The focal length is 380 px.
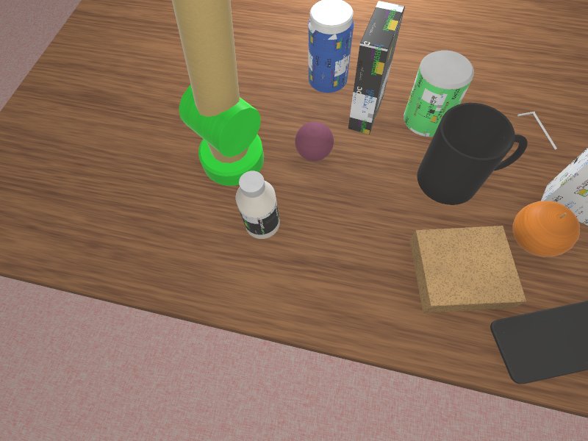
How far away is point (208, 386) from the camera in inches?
44.17

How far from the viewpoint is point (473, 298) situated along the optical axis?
455 mm

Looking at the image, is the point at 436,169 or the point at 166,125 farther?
the point at 166,125

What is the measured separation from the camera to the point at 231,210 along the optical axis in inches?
22.16

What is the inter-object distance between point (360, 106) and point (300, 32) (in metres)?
0.265

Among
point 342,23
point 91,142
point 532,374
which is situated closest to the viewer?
point 532,374

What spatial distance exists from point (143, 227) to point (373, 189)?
0.348 meters

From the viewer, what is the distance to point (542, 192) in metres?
0.556

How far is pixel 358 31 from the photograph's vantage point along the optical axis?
723mm

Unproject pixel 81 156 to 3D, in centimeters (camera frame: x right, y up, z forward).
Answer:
(-34.9, 10.4, 61.7)

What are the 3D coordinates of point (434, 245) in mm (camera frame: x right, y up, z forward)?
(181, -33, 487)

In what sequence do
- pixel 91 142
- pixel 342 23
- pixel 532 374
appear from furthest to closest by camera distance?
pixel 91 142
pixel 342 23
pixel 532 374

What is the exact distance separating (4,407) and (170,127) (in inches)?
42.47

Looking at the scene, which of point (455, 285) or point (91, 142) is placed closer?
point (455, 285)

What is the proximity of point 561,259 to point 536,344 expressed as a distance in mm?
130

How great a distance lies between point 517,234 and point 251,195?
0.351m

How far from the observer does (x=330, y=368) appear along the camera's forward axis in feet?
3.711

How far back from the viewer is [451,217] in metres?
0.544

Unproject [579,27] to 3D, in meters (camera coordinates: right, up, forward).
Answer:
(0.534, 0.361, 0.704)

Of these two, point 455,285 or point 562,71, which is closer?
point 455,285

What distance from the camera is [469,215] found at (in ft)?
1.786

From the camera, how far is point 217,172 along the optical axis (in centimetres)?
55.3

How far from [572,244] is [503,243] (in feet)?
0.261
